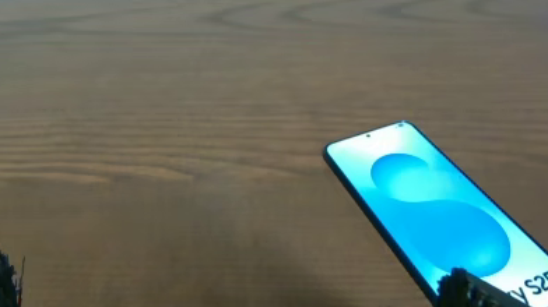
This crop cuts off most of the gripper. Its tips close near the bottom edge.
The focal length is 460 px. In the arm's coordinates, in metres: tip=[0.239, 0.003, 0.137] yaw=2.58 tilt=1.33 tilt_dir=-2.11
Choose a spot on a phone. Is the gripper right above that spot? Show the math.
Phone: at (448, 229)
Where the gripper would land: below the image
Gap right in the image ~ 0.125 m
Gap up in the image ~ 0.121 m
Image right, in the arm's axes = (cos(yaw), sin(yaw)) = (cos(2.58), sin(2.58)) = (-0.846, 0.533)
Image up, in the arm's axes = (-sin(yaw), cos(yaw)) = (-0.533, -0.846)
Move = gap right * image right + gap up * image up = 0.125 * (-0.846, 0.533) + 0.121 * (-0.533, -0.846) = (-0.170, -0.036) m
Goal = tip + move = (0.239, 0.003) + (-0.170, -0.036) = (0.069, -0.033) m
Distance to move = sqrt((-0.170)**2 + (-0.036)**2) = 0.174 m
Lined up (within 0.02 m)? 0.174 >= 0.02, so no
